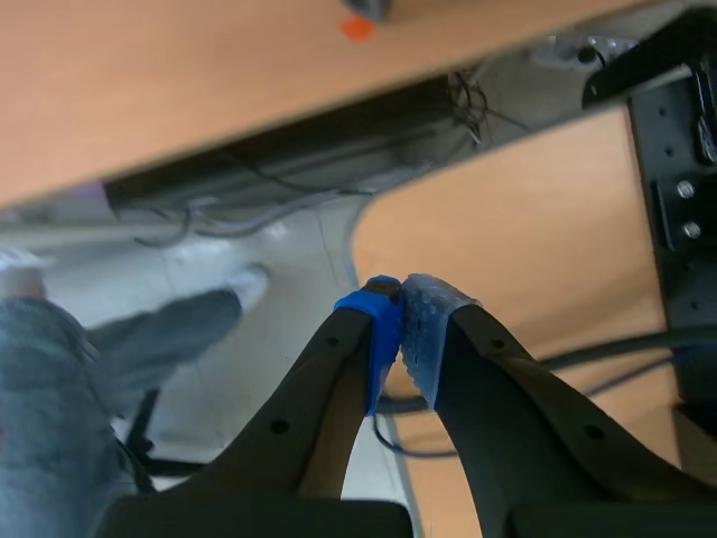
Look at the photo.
(1) Tell me the distance from the viewpoint to pixel (x=494, y=515). [inches]
Solution: 3.2 inches
(2) Distance of pixel (x=617, y=75) from the lens (inches)?
Solution: 16.2 inches
(3) Between pixel (x=594, y=295) and pixel (x=137, y=362), which is nearer the lens?
Solution: pixel (x=594, y=295)
